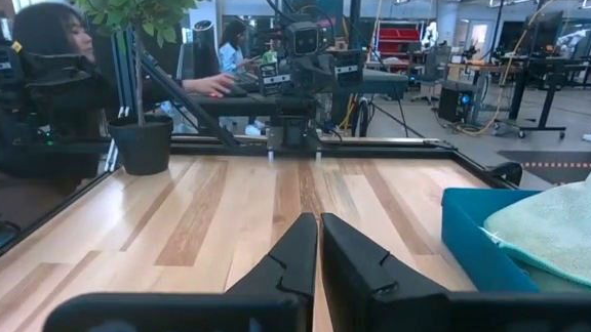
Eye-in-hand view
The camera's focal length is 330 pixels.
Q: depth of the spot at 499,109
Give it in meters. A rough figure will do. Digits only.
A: 4.73
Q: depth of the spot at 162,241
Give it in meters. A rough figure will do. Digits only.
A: 0.42
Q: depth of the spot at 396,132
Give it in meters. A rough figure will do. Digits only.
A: 4.26
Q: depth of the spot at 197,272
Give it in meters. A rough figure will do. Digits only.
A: 0.37
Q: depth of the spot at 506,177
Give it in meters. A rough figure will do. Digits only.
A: 0.64
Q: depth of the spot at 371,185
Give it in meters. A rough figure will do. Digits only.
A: 0.61
